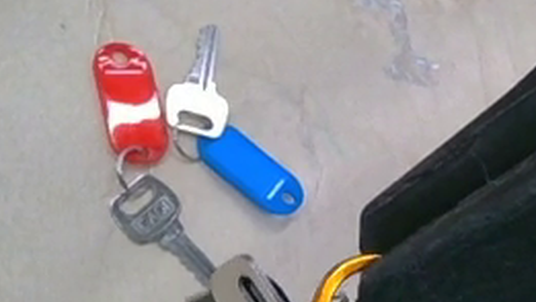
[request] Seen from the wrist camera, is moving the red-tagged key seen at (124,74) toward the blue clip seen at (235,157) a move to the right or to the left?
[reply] Right.
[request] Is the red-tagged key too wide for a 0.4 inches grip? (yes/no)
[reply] Yes.
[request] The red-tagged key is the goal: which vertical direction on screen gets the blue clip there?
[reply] Up.
